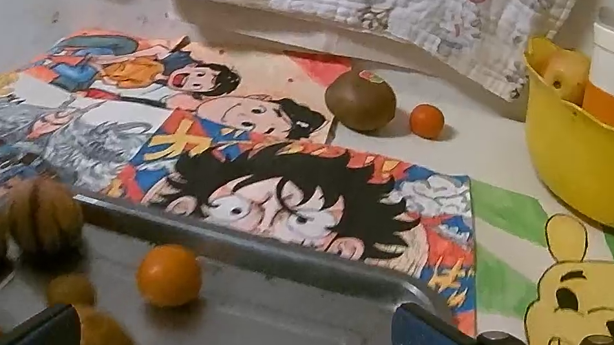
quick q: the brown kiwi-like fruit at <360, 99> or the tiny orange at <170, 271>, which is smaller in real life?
the tiny orange

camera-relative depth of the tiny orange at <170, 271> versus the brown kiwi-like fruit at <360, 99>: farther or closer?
closer

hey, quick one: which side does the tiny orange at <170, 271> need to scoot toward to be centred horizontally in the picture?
right

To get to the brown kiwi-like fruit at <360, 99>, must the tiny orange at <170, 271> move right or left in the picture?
right

